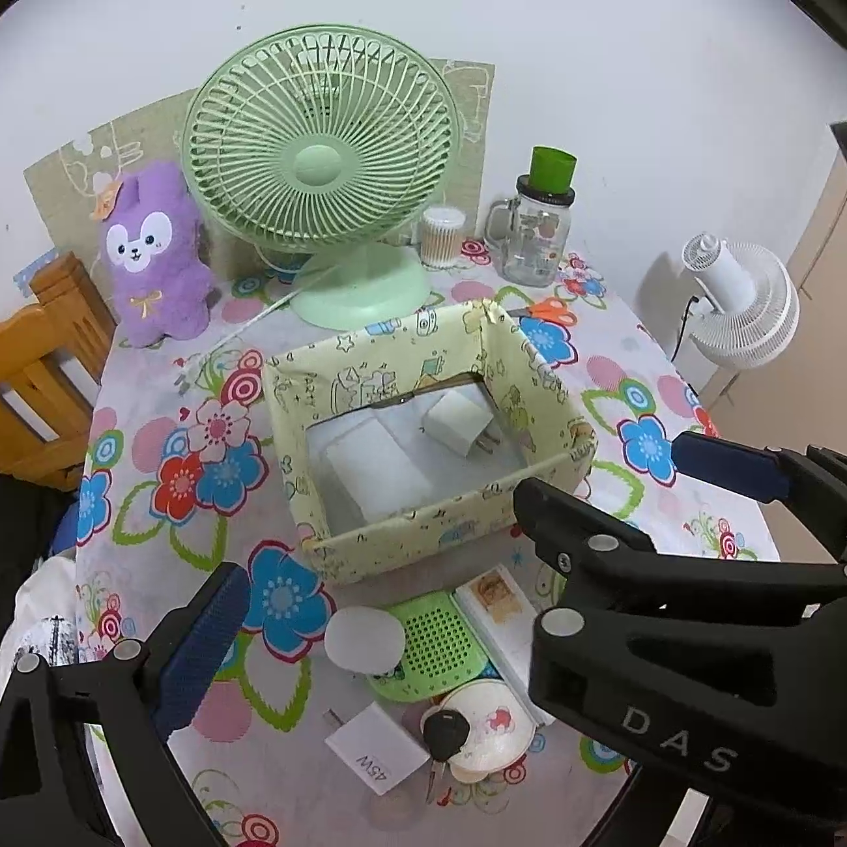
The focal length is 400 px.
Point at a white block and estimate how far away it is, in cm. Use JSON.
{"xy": [455, 421], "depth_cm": 32.6}
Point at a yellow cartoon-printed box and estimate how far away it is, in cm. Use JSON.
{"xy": [314, 384], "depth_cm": 30.6}
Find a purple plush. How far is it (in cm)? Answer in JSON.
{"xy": [162, 287], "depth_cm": 36.3}
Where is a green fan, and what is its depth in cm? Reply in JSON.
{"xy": [325, 133], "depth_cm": 20.3}
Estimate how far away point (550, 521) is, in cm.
10.2
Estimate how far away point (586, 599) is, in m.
0.068
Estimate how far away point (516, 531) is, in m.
0.314
